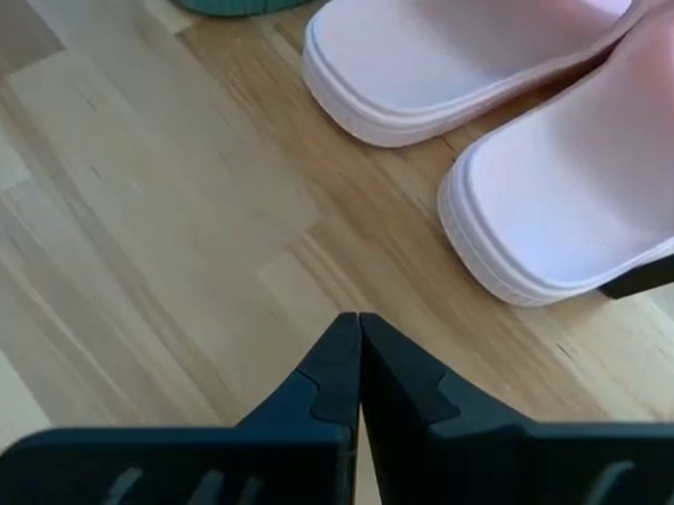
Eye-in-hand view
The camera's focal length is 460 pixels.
How far from the camera would you say the pink slides at [523, 155] is, in inches?
7.8 inches
How far do you reckon the pink slides at [523, 155] is from the spot at pixel [84, 61], in inches?
7.9 inches
Is distance camera to the spot at pixel [84, 61] smaller than 5.2 inches? (Y/N)
N
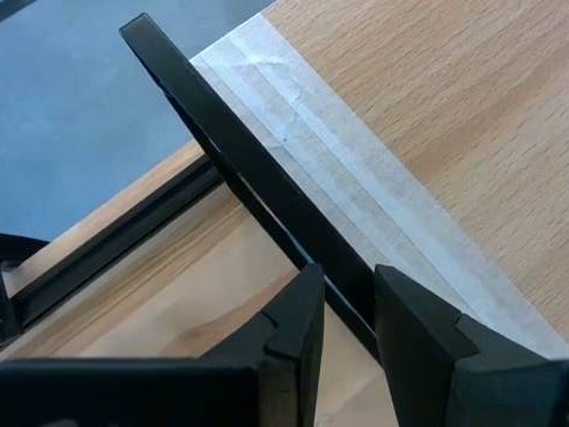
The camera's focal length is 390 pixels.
How far from the camera would you say the spot at pixel [511, 190] is, in inches?
10.7 inches
How far do you reckon the spot at pixel [260, 237] is from the spot at pixel [545, 285], in inches?
8.3 inches
Is distance camera to the spot at pixel [545, 285] smaller than 20 inches? (Y/N)
Y
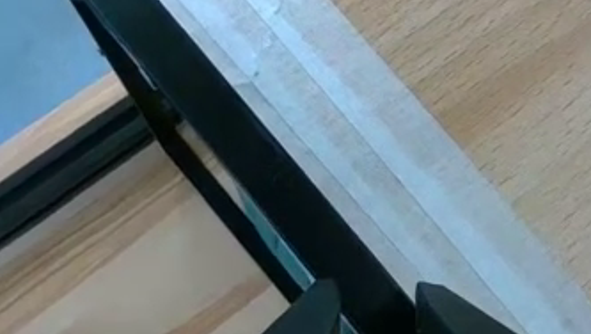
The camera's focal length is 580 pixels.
How far from the camera would you say the spot at pixel [160, 265] is, in inches?
10.6 inches
How far do you reckon the spot at pixel [433, 272] is from the spot at pixel [160, 265], in inches?
6.3 inches
Is distance camera to the spot at pixel [384, 318] smaller than 5.7 inches? (Y/N)
Y
